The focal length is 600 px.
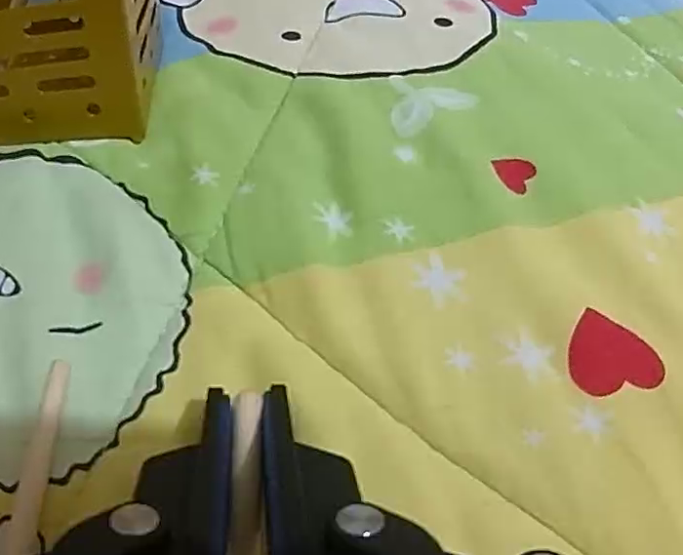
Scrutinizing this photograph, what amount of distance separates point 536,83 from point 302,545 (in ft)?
0.629

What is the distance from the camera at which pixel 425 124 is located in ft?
0.630

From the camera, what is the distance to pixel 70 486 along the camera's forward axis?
0.114m

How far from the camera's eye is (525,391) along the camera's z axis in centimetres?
13.6

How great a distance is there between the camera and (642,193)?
0.178 meters

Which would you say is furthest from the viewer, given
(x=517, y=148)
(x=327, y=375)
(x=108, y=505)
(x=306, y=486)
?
(x=517, y=148)

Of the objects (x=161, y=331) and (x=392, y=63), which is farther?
(x=392, y=63)

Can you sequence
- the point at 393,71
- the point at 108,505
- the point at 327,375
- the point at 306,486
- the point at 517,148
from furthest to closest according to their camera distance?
the point at 393,71 → the point at 517,148 → the point at 327,375 → the point at 108,505 → the point at 306,486

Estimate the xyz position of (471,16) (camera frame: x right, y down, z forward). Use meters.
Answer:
(0.060, -0.112, 0.242)

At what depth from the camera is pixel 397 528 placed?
7.6 centimetres

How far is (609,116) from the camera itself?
0.666 feet

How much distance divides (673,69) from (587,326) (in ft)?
0.527

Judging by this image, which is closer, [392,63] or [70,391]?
[70,391]

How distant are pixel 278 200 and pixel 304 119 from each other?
0.038m

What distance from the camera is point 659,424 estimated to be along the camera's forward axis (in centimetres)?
13.1

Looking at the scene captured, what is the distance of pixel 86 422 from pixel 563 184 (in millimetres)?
150

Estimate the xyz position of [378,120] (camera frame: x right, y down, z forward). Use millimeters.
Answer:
(13, -51, 193)

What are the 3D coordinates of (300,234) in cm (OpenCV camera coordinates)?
(-1.1, -1.2, 16.2)

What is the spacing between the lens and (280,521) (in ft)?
0.255

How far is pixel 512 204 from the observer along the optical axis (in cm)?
17.2

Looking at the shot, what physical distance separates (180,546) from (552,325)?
0.108 meters

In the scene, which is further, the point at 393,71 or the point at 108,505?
the point at 393,71

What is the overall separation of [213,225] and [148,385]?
2.03 inches
